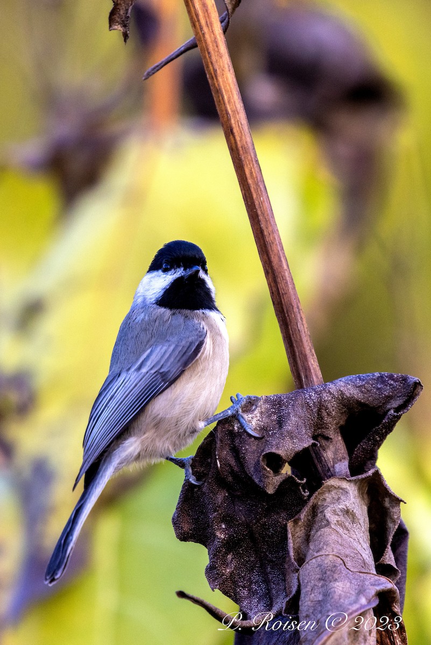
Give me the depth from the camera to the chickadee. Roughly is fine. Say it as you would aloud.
Thirty-eight centimetres
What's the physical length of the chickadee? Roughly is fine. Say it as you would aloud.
Thirteen centimetres
